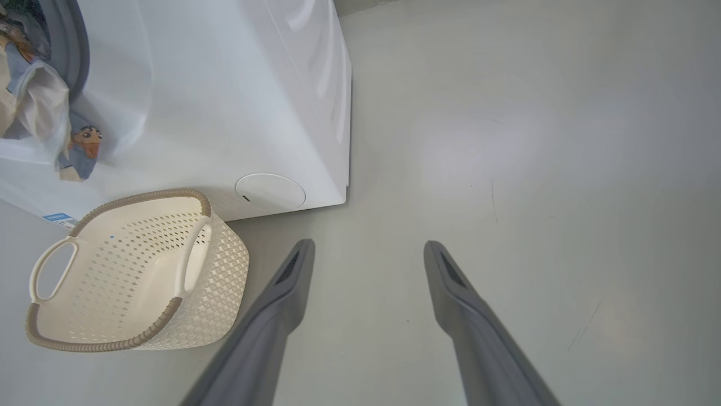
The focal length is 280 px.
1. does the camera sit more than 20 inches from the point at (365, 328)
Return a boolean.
False
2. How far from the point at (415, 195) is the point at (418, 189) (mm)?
It's about 12 millimeters.
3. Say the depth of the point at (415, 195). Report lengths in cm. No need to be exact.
Around 45 centimeters.
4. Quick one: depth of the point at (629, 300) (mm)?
Depth: 298 millimeters.
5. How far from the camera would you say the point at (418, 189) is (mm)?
Its depth is about 457 millimeters.
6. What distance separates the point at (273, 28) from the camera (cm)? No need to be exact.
Roughly 26 centimeters from the viewpoint.
